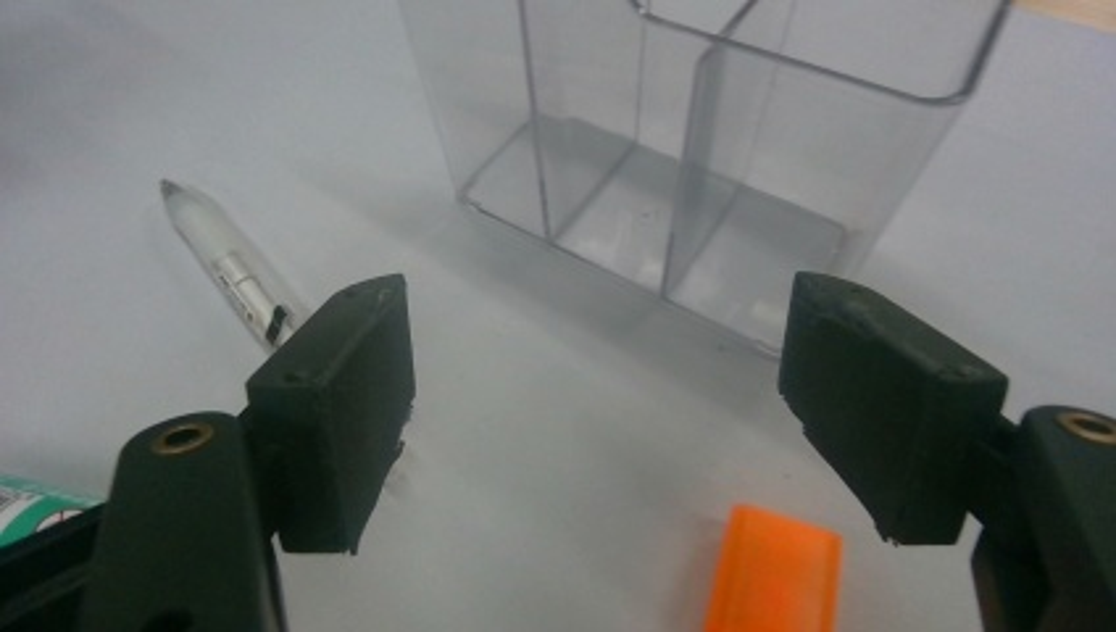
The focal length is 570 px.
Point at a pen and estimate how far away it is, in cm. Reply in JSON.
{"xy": [222, 264], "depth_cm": 19.3}
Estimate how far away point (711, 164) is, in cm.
12.2
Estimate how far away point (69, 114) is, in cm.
24.4
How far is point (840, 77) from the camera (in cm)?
9.3
